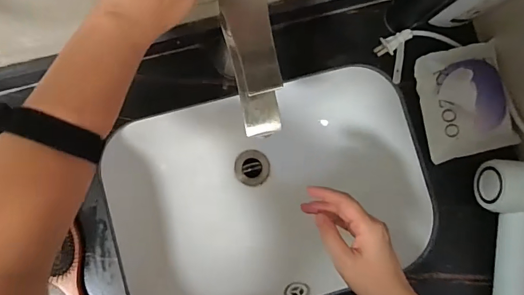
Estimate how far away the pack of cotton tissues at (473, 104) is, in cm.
54.4
